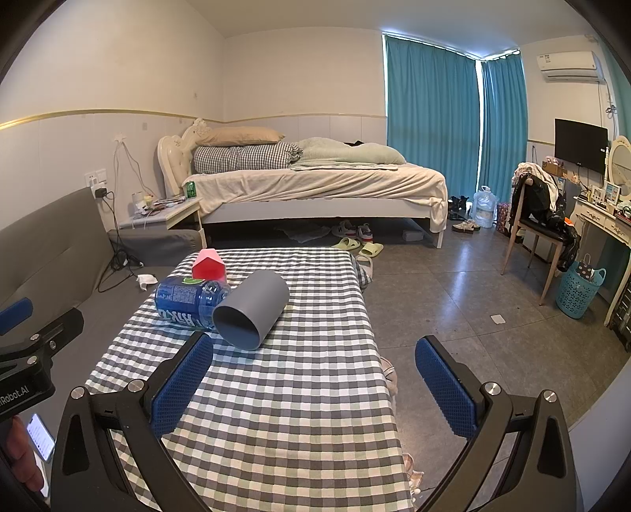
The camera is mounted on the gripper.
**How much distance separates the camera from point (x=508, y=153)?**
Approximately 7.4 feet.

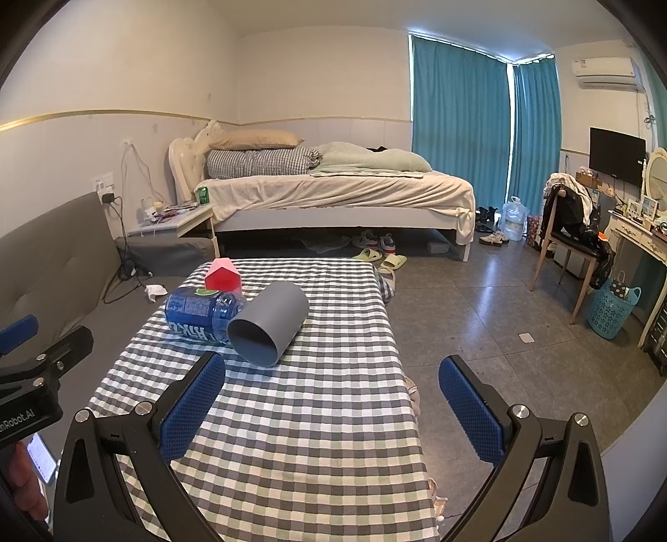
**How much distance separates the camera from point (x=127, y=293)?**
Approximately 2.6 feet.

